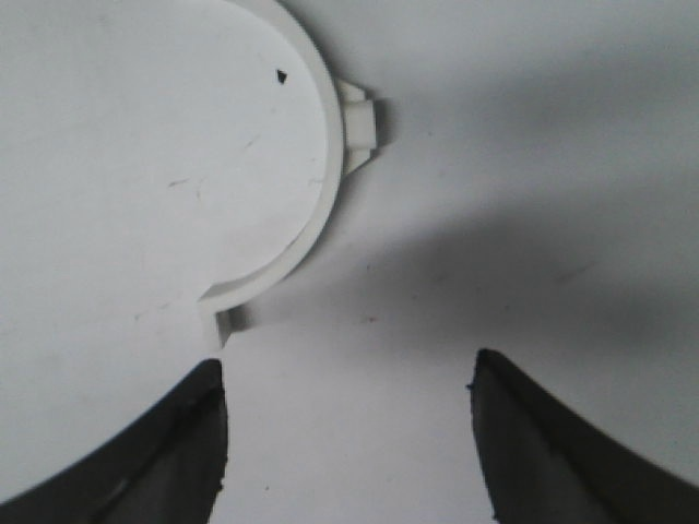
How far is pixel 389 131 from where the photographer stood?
0.216 metres

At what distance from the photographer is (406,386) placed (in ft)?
0.761

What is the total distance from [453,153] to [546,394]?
0.139 m

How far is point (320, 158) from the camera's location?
21.7 cm

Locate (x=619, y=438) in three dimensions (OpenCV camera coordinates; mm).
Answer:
(119, 82, 236)

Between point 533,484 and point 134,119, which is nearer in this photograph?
point 533,484

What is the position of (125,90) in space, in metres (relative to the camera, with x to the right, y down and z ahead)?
(-0.087, -0.063, 0.213)

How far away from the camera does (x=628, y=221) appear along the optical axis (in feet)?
0.723

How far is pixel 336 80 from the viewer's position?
0.207 meters

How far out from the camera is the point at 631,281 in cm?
22.5

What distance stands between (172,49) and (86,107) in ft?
0.135

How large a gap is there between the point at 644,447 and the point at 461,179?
0.143 metres

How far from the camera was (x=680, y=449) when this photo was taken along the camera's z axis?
23.7cm

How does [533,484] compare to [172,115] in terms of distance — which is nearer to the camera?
[533,484]

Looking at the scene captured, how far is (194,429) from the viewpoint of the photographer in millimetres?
91

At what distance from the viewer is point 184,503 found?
0.284 ft

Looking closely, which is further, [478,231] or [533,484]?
[478,231]

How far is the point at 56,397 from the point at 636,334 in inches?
9.78

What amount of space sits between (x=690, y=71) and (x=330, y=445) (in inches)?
8.33

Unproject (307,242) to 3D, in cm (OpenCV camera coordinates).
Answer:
(-1.6, -0.3, 21.9)

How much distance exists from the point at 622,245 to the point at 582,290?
0.95 inches
